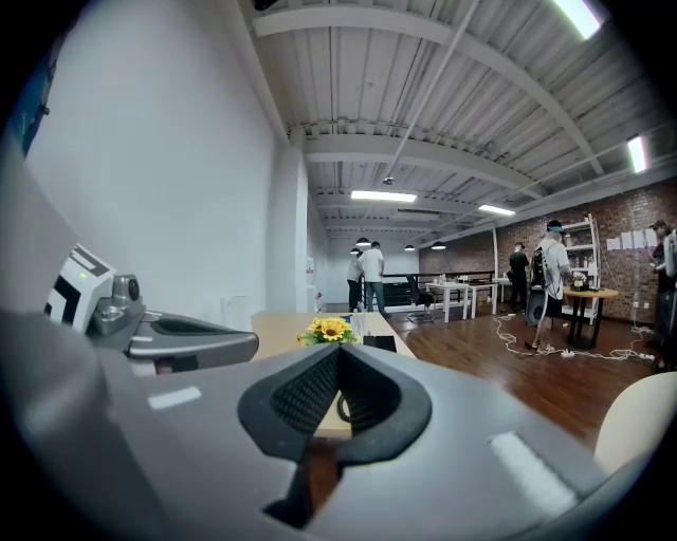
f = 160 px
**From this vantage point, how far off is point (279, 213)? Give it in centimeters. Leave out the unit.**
154.5

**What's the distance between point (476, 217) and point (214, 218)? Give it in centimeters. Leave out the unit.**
610.4

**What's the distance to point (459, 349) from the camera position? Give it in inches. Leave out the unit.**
66.4

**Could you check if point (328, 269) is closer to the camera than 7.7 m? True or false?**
True.

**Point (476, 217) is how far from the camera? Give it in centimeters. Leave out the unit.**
407.6

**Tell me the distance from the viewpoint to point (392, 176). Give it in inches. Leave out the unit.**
114.0

